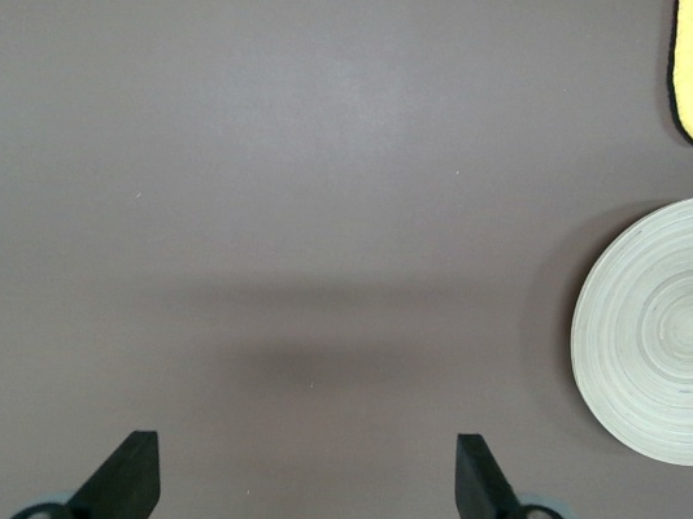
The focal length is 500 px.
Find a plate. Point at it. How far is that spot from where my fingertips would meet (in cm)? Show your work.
Where the fingertips would meet: at (309, 443), depth ~ 16.4 cm
Plate: at (662, 328), depth ~ 54.9 cm
Ahead = object depth - fingertip depth = 54.9 - 16.4 = 38.5 cm
Right of the fingertips ~ 36.4 cm
Down from the fingertips ~ 2.1 cm
Total distance = sqrt(ahead**2 + right**2 + down**2) = sqrt(38.5**2 + 36.4**2 + 2.1**2) = 53.0 cm
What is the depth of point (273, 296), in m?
0.55
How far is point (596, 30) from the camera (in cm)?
50.9
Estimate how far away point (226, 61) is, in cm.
50.8
